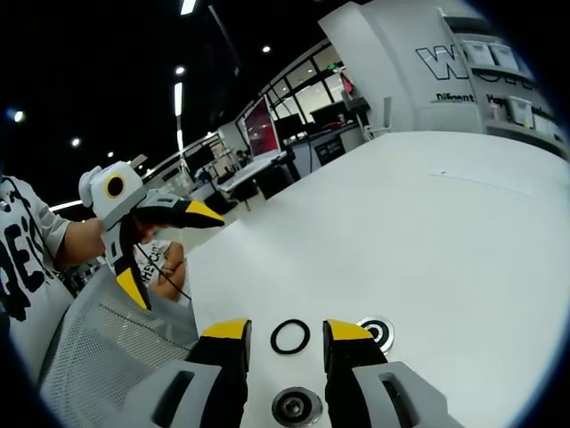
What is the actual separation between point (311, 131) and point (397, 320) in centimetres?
245.4

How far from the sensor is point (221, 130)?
421.0 centimetres

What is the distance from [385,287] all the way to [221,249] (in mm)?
396

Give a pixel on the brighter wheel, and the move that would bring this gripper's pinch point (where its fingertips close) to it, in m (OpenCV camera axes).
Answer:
(377,333), offset (0.076, 0.031, 0.008)

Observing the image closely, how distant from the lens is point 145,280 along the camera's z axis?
62.2 centimetres

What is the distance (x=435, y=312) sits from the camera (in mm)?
132

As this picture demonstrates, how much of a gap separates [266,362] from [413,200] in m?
0.357

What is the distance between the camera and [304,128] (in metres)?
2.236

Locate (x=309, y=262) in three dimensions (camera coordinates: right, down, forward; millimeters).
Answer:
(35, 54, 288)

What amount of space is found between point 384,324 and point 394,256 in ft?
0.364

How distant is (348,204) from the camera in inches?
15.32

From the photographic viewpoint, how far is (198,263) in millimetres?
452

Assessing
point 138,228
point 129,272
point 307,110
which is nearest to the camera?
point 129,272

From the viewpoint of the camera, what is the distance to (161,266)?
2.338 feet

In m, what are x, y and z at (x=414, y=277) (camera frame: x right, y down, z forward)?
(0.150, 0.058, 0.180)

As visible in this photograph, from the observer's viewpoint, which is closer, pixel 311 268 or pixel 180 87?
pixel 311 268

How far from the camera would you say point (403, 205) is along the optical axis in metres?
0.300

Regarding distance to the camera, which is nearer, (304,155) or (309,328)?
(309,328)

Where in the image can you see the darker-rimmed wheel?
(297, 405)
